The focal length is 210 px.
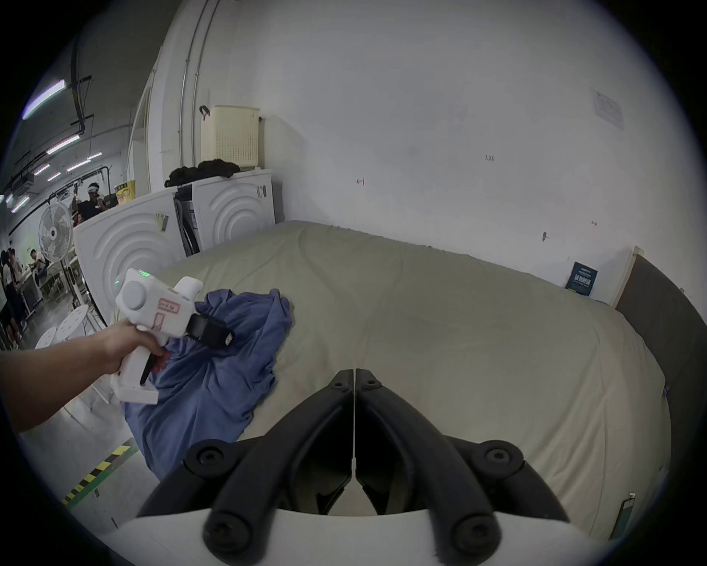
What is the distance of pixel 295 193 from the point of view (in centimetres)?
131.7

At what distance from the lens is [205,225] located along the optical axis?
890 millimetres

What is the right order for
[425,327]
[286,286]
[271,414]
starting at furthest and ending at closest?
[286,286], [425,327], [271,414]

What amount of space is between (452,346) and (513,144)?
0.910 m

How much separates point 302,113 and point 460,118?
941 mm

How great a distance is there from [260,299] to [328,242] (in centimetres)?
48.1

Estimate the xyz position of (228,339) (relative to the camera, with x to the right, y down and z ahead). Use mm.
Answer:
(-221, 99, 321)

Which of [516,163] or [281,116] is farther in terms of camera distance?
[281,116]

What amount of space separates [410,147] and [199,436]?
120.3 cm

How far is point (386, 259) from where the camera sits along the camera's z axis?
30.06 inches

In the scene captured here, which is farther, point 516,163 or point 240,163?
point 240,163

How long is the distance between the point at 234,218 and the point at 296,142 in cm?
63.1

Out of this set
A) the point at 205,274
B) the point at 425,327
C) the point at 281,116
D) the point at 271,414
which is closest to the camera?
the point at 271,414

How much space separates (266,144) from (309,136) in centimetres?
44.0

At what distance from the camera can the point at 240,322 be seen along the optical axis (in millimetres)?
408

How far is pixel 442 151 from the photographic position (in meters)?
0.786

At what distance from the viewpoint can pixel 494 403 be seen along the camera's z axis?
0.265 meters

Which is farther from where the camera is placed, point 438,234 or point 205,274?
point 438,234

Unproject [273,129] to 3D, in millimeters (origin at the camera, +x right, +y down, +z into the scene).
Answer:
(-577, -1105, 1163)

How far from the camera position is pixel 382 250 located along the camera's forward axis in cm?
84.4

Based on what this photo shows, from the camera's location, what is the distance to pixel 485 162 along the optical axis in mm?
710

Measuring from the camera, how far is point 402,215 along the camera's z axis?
1.024m

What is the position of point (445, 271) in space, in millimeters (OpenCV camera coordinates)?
(325, -41, 694)
